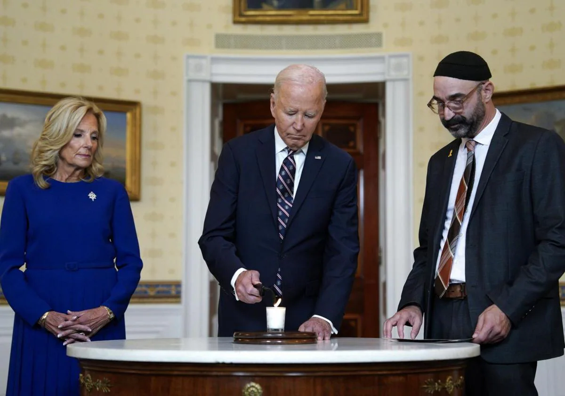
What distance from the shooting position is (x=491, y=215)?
3.04 m

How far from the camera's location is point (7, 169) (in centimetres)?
611

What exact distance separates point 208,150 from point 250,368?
14.8 ft

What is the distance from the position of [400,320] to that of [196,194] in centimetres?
366

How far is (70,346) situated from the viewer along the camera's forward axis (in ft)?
8.71

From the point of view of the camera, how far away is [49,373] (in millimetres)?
3434

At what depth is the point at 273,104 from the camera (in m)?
3.52

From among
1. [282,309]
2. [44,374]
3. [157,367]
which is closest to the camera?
[157,367]

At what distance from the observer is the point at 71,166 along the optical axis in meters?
3.72

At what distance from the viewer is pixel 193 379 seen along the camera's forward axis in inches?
94.1

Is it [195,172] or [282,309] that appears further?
[195,172]

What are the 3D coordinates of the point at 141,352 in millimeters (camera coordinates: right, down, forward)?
(-430, 471, 2371)

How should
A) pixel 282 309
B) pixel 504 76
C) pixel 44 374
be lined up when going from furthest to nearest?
pixel 504 76 → pixel 44 374 → pixel 282 309

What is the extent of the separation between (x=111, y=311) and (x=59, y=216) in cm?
50

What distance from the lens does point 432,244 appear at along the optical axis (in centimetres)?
323

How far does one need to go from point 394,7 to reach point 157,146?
7.80 ft

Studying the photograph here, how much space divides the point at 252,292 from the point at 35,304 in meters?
1.06

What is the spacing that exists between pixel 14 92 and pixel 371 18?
9.98 feet

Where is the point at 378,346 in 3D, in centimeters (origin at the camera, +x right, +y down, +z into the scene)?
(32, 49, 255)

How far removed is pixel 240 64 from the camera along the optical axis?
672 centimetres

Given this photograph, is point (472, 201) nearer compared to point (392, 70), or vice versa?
point (472, 201)

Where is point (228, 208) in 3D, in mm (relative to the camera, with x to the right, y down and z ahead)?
(-240, 45, 3465)

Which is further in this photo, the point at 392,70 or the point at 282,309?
the point at 392,70
